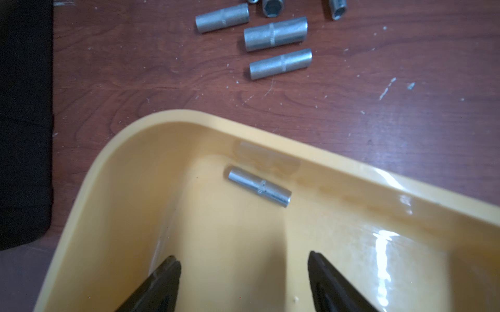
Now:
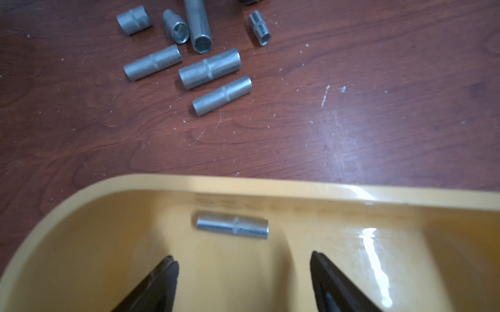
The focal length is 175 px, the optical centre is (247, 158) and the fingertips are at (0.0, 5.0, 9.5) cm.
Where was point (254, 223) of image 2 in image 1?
[279, 189]
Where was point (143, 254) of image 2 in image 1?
[179, 187]
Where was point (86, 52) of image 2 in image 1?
out of view
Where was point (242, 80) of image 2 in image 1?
[303, 53]
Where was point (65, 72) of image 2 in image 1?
[145, 13]
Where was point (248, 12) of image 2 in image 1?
out of view
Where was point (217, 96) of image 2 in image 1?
[273, 64]
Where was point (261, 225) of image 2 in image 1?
[284, 193]
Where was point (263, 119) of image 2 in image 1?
[312, 98]
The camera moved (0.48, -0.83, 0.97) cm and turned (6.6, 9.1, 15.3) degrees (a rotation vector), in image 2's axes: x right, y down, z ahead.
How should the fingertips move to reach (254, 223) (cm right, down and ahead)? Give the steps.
Same point in image 1: (279, 189)
Lens distortion: small, but non-square pixels can throw off triangulation
Depth by eye ~ 11.7 cm
Right of the camera ~ 0.5 cm
Down from the camera ~ 4.0 cm
From the fingertips = (right, down, depth) - fingertips = (0.5, 4.0, 11.7) - (0.0, 5.0, 9.5) = (0.5, -1.0, 2.2) cm
Between the fingers? no
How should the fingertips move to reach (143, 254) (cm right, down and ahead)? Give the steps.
Same point in image 1: (179, 187)
Lens distortion: small, but non-square pixels can throw off triangulation
Depth by eye ~ 12.2 cm
Right of the camera ~ -7.2 cm
Down from the camera ~ 6.2 cm
From the fingertips = (right, down, depth) - fingertips = (-7.2, 6.2, 12.2) - (0.0, 5.0, 9.5) = (-7.2, 1.2, 2.7) cm
Between the fingers? no
